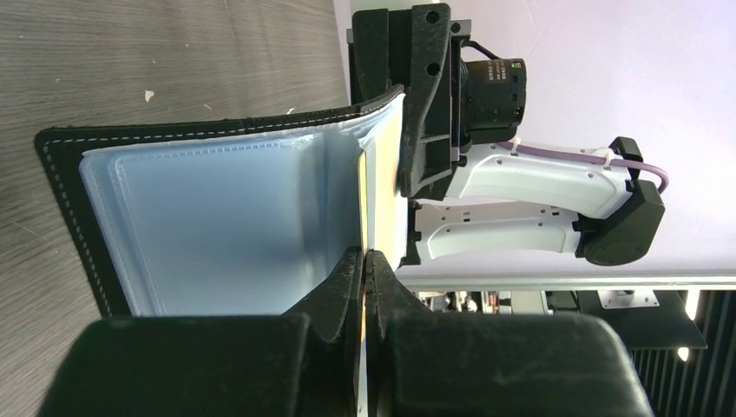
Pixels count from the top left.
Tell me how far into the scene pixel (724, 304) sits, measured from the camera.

297.3 cm

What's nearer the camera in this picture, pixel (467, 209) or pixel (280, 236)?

Pixel (280, 236)

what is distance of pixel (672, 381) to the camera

365.9 cm

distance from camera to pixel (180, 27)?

30.2 cm

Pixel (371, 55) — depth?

21.7 cm

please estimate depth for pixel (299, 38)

53.3 cm

